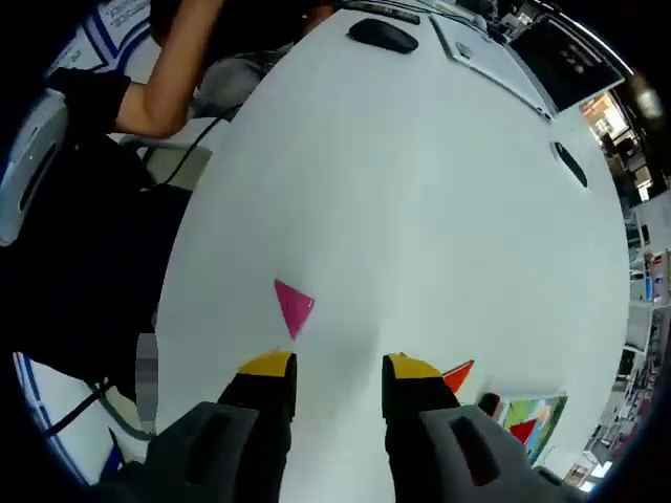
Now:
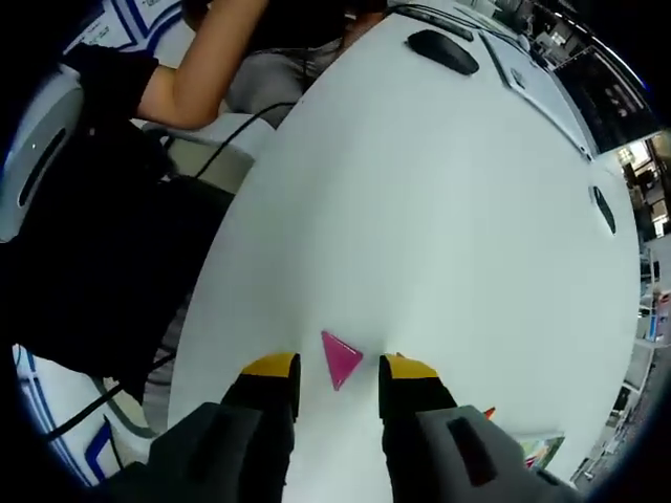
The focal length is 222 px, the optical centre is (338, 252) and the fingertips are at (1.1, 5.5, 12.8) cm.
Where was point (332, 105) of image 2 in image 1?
[278, 98]
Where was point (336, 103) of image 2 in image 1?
[281, 96]
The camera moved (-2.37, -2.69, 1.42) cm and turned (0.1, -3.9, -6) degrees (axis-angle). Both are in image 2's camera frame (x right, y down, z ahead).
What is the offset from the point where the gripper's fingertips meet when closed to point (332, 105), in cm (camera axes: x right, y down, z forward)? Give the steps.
Match in image 1: (278, 98)
Lens distortion: too large to triangulate
Depth ≈ 15.7 cm
Right of the camera ≈ -0.5 cm
Down from the camera ≈ -12.5 cm
From the fingertips = (right, down, depth) - fingertips = (-0.5, -12.5, 15.7) - (1.1, 5.5, 12.8) = (-1.6, -18.0, 2.9) cm
Between the fingers? no
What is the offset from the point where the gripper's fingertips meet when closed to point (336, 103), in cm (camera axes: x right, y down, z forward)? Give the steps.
Match in image 1: (281, 96)
Lens distortion: too large to triangulate
Depth ≈ 15.8 cm
Right of the camera ≈ -0.2 cm
Down from the camera ≈ -12.8 cm
From the fingertips = (right, down, depth) - fingertips = (-0.2, -12.8, 15.8) - (1.1, 5.5, 12.8) = (-1.3, -18.3, 3.0) cm
Between the fingers? no
